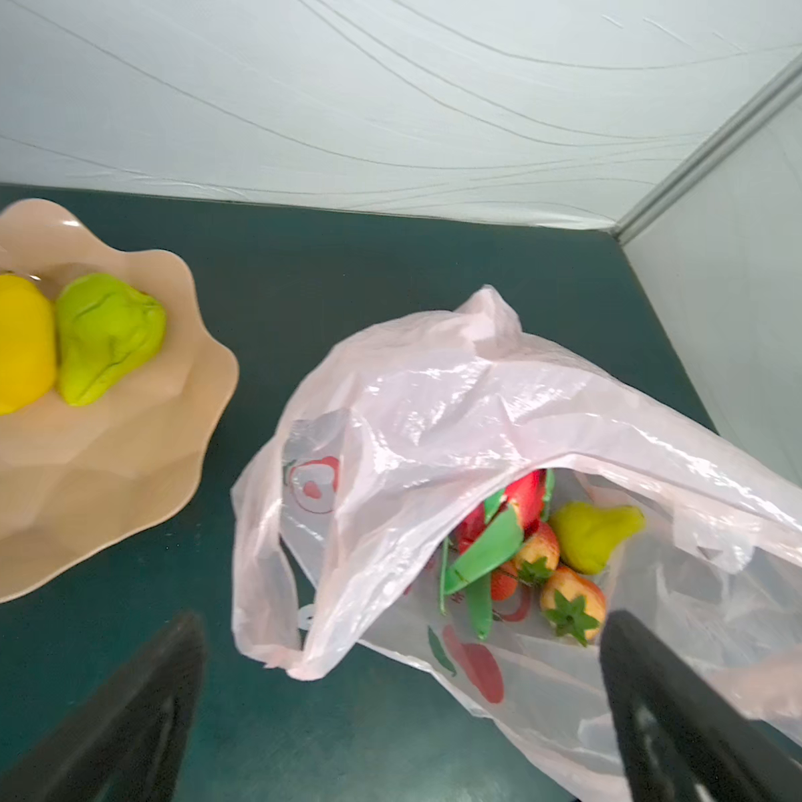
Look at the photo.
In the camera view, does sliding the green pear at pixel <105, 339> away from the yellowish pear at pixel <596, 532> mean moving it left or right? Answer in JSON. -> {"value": "left"}
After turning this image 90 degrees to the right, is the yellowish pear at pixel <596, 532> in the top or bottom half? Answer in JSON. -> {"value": "bottom"}
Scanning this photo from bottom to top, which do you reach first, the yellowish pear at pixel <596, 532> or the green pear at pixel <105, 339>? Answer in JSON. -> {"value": "the yellowish pear"}
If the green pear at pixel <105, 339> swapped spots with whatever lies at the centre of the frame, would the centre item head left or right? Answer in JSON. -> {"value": "left"}
